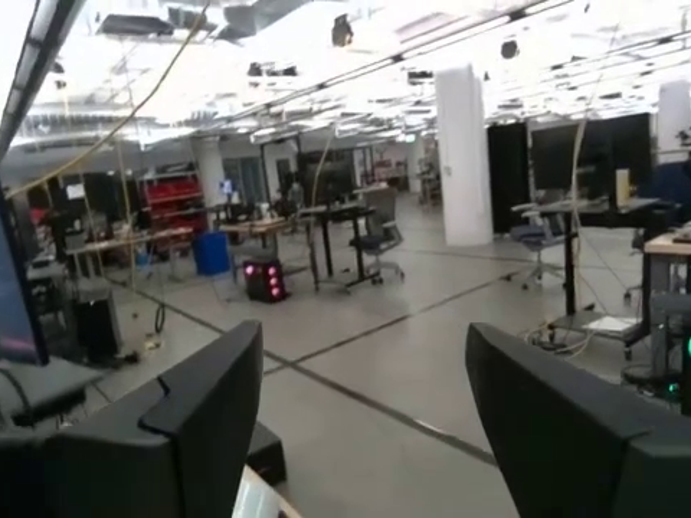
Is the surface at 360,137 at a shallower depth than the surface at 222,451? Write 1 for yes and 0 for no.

0

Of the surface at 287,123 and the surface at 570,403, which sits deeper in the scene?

surface at 287,123

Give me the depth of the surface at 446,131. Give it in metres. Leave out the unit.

5.69

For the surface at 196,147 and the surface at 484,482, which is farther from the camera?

surface at 196,147

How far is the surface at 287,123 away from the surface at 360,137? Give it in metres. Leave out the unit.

0.93

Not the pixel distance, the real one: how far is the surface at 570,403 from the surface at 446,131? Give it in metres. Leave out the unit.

5.95

